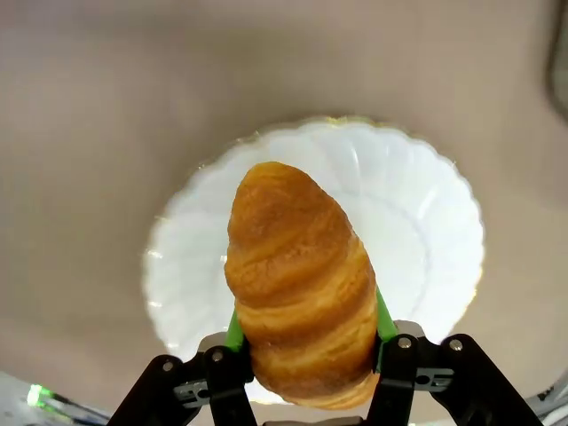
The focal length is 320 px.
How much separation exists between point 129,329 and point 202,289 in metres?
0.079

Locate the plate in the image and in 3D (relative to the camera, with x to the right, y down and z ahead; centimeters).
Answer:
(418, 230), at (8.0, 0.7, 18.2)

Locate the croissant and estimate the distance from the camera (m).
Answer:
[300, 293], 0.095 m

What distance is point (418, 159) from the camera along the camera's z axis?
15.5 centimetres

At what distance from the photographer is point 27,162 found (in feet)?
0.465

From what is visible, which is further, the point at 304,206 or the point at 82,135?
the point at 82,135

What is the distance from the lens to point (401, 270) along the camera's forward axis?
0.197 metres

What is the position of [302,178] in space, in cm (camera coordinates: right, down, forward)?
(0.6, -1.3, 10.3)

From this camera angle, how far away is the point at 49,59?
0.388 ft

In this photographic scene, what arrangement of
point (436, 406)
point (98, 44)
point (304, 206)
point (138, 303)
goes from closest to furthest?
point (304, 206) < point (98, 44) < point (138, 303) < point (436, 406)

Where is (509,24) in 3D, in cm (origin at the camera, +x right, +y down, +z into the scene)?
(13.4, -11.5, 13.2)

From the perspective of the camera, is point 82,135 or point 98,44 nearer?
point 98,44

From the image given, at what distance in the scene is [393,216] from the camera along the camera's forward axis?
0.176 meters

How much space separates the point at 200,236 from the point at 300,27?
115mm

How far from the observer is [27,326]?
0.649 ft

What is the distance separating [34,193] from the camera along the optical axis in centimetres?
15.1

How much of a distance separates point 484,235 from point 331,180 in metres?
0.132

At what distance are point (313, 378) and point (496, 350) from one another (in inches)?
12.07

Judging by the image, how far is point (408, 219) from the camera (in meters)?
0.177
